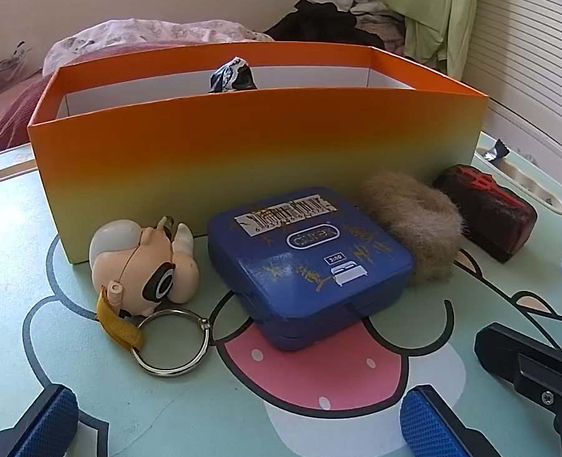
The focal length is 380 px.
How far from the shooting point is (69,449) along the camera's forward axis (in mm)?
88

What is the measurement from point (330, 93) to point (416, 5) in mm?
1161

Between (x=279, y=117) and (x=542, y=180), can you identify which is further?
(x=542, y=180)

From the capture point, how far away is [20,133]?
10.34 inches

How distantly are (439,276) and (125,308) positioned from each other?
0.130m

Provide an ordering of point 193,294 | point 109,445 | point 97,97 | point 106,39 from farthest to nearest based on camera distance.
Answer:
point 106,39
point 97,97
point 193,294
point 109,445

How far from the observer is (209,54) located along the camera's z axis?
0.240m

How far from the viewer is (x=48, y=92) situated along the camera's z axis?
15.7 centimetres

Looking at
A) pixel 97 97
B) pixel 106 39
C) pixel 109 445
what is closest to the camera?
pixel 109 445

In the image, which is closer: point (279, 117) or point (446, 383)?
point (446, 383)

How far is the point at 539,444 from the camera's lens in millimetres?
101

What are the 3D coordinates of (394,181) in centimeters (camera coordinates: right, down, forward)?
(5.3, -2.2, 17.3)

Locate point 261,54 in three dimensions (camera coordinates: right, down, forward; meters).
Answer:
(-0.011, -0.126, 0.256)

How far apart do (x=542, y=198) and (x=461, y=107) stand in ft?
0.502

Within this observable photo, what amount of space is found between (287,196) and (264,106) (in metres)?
0.042

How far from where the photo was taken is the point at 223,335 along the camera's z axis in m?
0.131

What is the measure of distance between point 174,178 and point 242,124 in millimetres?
35

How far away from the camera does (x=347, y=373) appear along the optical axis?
123mm

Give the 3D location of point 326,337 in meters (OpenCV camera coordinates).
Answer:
(0.017, 0.039, 0.135)

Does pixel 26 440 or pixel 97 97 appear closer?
pixel 26 440

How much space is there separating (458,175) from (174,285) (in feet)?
0.527

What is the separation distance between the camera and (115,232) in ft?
0.395

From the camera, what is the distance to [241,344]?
0.129 metres
